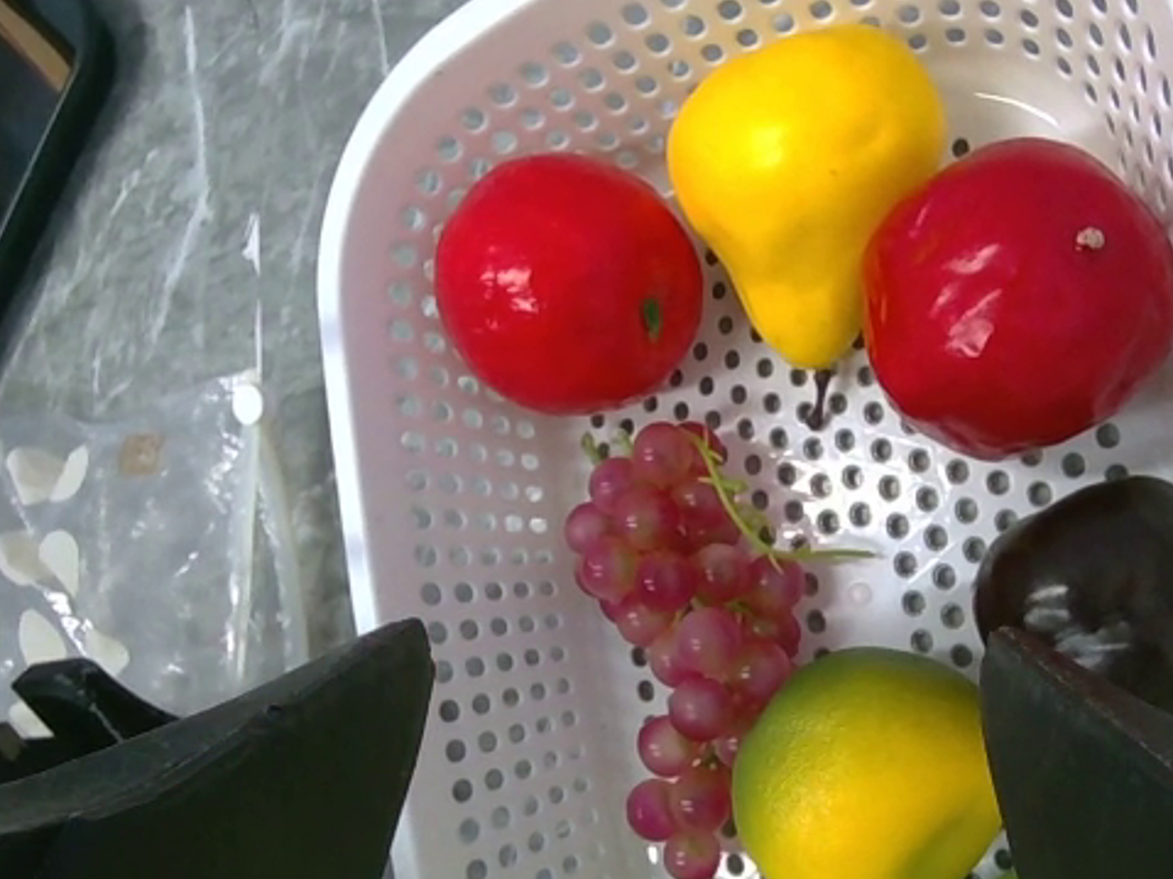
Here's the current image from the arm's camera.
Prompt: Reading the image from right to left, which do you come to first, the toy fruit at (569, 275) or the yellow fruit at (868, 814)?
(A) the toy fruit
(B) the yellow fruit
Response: (B) the yellow fruit

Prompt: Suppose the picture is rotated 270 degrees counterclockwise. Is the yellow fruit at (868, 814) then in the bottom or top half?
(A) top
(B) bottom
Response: (B) bottom

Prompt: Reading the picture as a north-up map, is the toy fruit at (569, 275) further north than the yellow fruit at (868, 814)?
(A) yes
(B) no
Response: (A) yes

